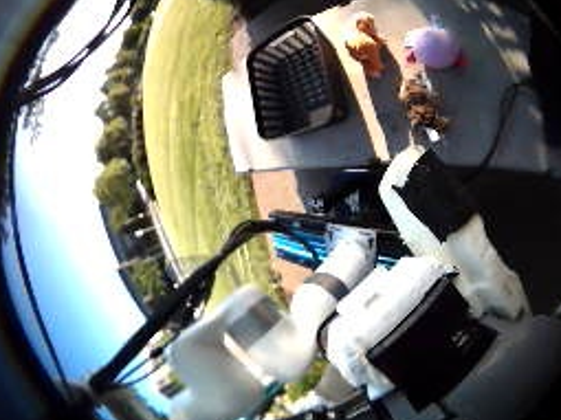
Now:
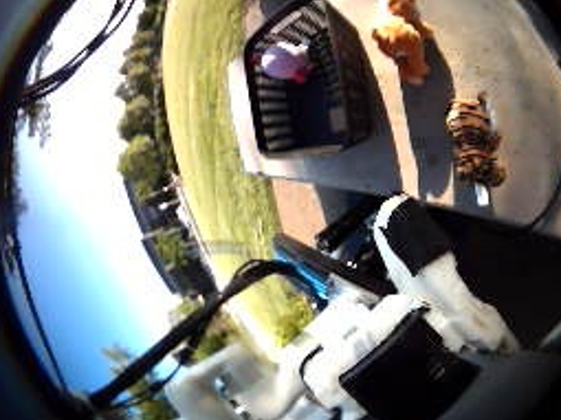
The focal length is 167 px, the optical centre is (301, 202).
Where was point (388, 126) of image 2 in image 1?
[358, 109]
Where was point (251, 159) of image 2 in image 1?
[242, 157]
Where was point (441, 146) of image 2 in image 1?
[399, 117]
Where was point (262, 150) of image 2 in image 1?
[262, 136]
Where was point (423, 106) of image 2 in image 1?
[383, 91]
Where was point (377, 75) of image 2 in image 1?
[348, 74]
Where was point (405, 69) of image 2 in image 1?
[369, 67]
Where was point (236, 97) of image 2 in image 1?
[231, 101]
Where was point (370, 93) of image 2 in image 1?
[345, 87]
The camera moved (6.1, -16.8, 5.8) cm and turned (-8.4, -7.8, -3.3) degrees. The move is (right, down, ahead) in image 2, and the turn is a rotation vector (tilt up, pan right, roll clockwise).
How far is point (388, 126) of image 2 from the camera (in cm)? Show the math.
Same point in image 1: (358, 109)
Lens distortion: too large to triangulate
Depth by eye ~ 33.0 cm
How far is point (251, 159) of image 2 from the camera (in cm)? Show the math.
Same point in image 1: (242, 157)
Lens distortion: small
Without the rotation = (242, 157) rotated by (8.4, 7.8, 3.3) degrees = (268, 129)
Parallax in y = 129 - 159 = -30 px
Pixels from centre = 129 - 202 = -73 px
Depth = (focal length * move down - pixels from centre * move ahead) / parallax = (167 * (-16.8) - (-73) * 5.8) / (-30) = (-2805.6 - (-423.4)) / (-30) = -2382.2 / (-30) = 79.4 cm
